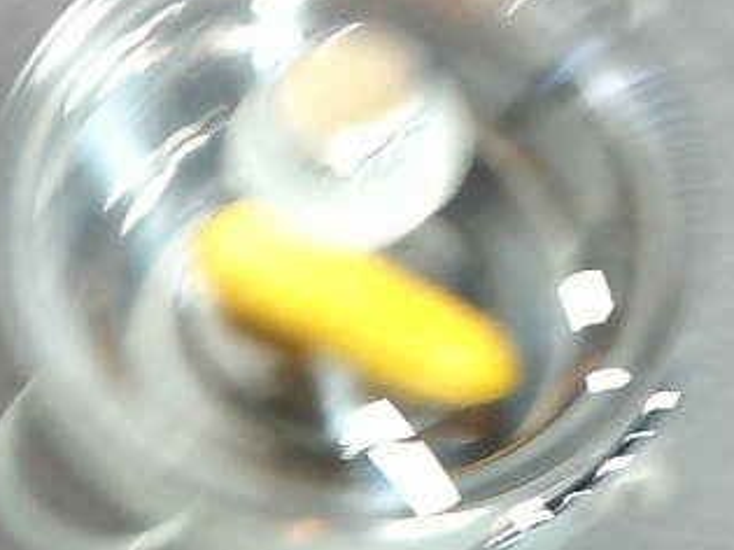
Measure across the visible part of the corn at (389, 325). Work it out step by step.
True span: about 13.5 cm
Edges: (196, 241), (518, 382)
Apparent span = sqrt((518 - 196)^2 + (382 - 241)^2) = 352 px
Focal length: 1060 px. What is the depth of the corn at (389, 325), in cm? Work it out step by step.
Depth = focal length * true span / apparent span = 1060 * 13.5 / 352 = 40.7 cm
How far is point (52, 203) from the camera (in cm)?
37.3
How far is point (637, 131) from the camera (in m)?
0.373
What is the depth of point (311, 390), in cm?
42.6
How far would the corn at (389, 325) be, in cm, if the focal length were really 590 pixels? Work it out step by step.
Depth = focal length * true span / apparent span = 590 * 13.5 / 352 = 22.6 cm
